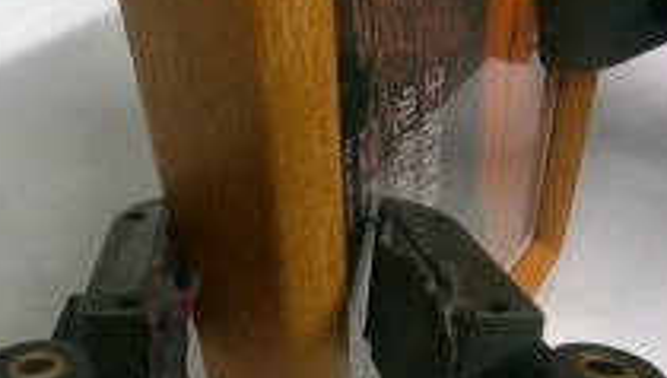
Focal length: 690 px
* **the spot at (605, 220) z-depth:** 0.240 meters.
* **nearer of the spot at (182, 255) and the spot at (636, 125):** The spot at (182, 255).
* **range the spot at (182, 255) to the spot at (106, 281):** 0.014 meters.
* **the spot at (325, 74) range from camera:** 0.074 meters.
* **the spot at (446, 338) depth from viewpoint:** 0.076 meters.
* **the spot at (255, 27) depth estimate:** 0.065 meters.
